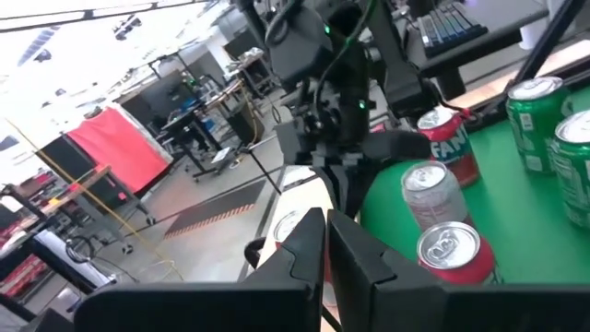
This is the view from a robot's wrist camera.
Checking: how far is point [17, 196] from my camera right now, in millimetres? Roughly 2547 millimetres from the viewpoint.
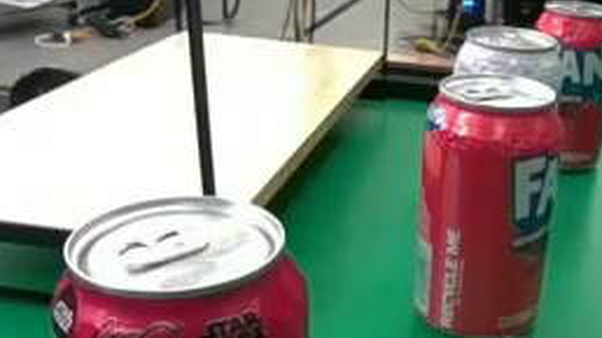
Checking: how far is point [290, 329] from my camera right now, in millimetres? Roughly 207 millimetres from the viewpoint.
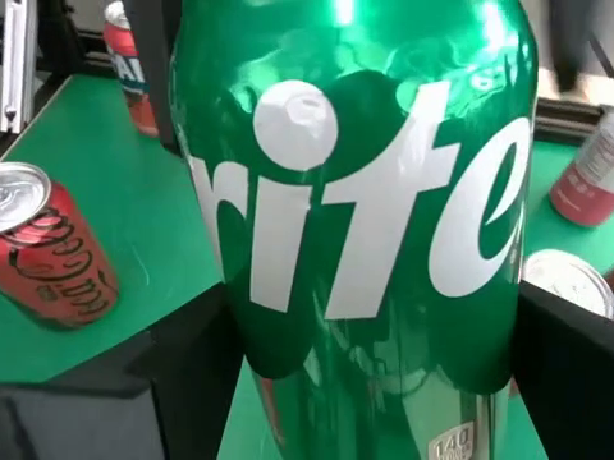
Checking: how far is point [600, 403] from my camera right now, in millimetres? Roughly 65 millimetres from the viewpoint.
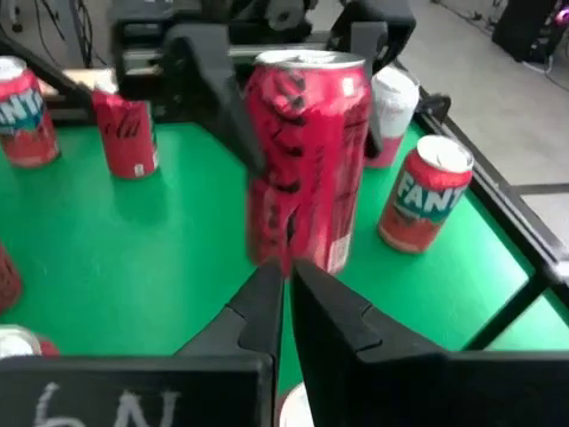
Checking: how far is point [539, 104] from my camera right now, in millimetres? Roughly 2521 millimetres from the viewpoint.
